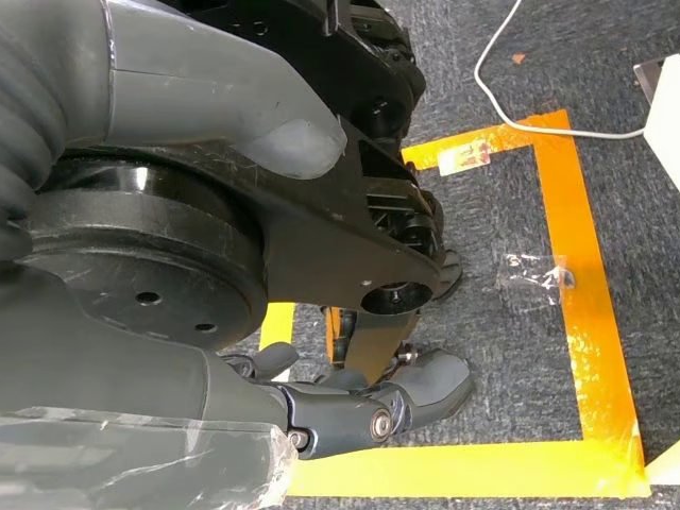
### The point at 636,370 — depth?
517 mm

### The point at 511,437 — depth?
538 mm

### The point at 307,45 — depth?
296 mm

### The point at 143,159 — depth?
157 mm

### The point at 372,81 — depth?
328 mm

